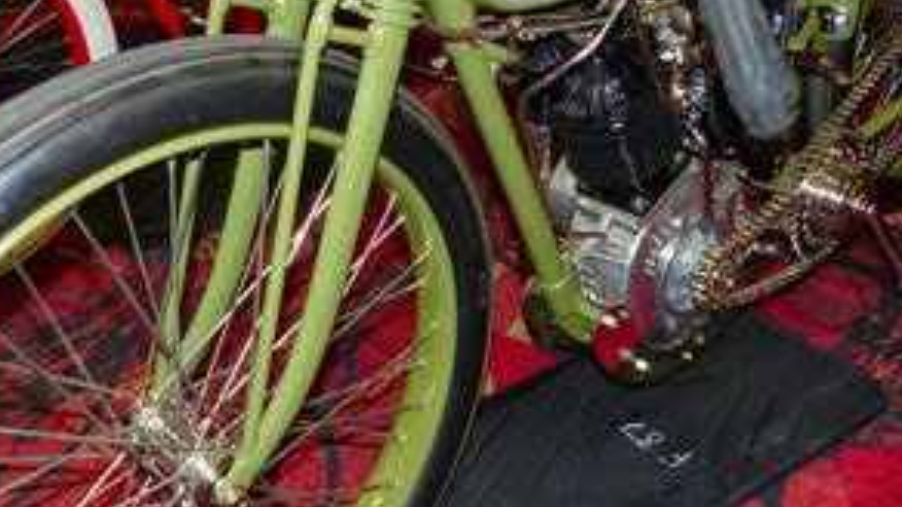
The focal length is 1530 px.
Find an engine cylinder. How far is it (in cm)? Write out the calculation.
Location: (606, 119)
Edge pixels: (557, 38), (653, 196)
Size in the image = √((653 − 557)² + (196 − 38)²) = 185 px
True size ≈ 23.8 cm
Distance = focal length × true size / size in the image = 1530 × 23.8 / 185 = 196.8 cm
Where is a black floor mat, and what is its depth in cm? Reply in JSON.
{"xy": [637, 459], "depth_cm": 218.2}
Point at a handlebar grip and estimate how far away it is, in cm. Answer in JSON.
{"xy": [742, 41], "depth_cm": 158.3}
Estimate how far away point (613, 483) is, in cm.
214.3
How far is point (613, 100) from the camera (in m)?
1.97
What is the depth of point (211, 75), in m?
1.52
